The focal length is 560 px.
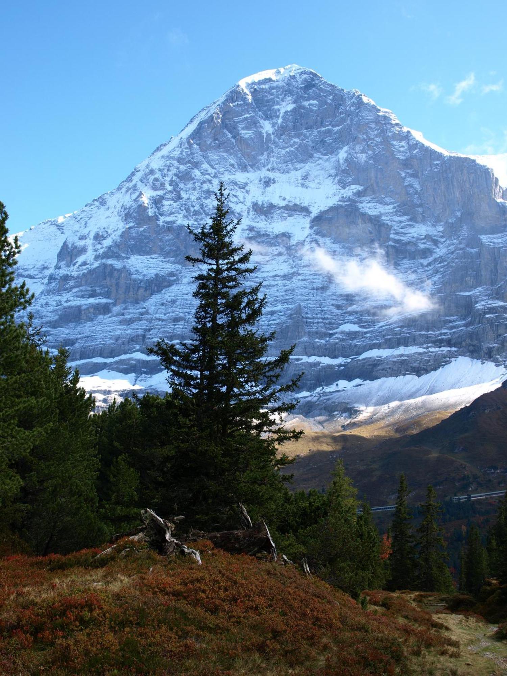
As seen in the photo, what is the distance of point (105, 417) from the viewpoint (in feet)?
175

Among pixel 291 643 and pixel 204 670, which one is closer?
pixel 204 670

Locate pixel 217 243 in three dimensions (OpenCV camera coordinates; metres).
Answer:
(-1.68, -4.42, 26.27)

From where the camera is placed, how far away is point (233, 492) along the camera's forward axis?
2305cm

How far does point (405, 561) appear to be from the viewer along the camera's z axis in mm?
64312

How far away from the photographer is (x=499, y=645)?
67.7ft

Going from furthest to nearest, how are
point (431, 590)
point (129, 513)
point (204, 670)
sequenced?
1. point (431, 590)
2. point (129, 513)
3. point (204, 670)

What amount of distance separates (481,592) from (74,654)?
34.0 m

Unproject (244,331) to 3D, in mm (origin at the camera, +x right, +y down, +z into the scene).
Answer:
(-410, -317, 25797)

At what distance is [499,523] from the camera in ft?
259

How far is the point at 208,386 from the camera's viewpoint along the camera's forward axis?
24.2m

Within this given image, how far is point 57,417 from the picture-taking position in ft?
89.0

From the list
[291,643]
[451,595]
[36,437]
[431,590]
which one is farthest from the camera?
[431,590]

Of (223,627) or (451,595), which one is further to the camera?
(451,595)

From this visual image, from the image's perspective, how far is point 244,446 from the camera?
77.2ft

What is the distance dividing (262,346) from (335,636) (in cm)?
1238

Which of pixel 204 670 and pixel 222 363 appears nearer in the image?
pixel 204 670

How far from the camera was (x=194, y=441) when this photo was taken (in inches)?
875

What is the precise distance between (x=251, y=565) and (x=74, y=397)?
16.0 m

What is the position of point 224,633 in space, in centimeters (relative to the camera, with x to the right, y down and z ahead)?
(-69, 706, 1347)

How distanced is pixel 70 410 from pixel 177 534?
1204 centimetres

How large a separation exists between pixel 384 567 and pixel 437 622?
5118 centimetres

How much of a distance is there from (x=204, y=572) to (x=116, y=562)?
2.63m
